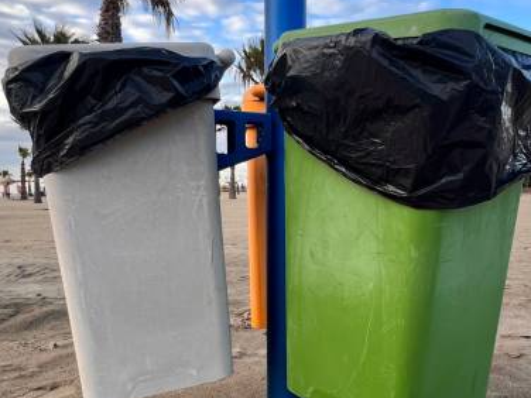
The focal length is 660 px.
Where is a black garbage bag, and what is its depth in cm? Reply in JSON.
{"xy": [415, 113], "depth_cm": 99.1}
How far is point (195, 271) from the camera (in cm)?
118.5
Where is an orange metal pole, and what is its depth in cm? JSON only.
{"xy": [256, 212], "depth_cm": 144.2}
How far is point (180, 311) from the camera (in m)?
1.190
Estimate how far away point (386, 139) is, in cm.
102.2
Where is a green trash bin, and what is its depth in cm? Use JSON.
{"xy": [394, 281], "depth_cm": 105.6}
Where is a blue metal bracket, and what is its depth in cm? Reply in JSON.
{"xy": [239, 136], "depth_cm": 128.7}
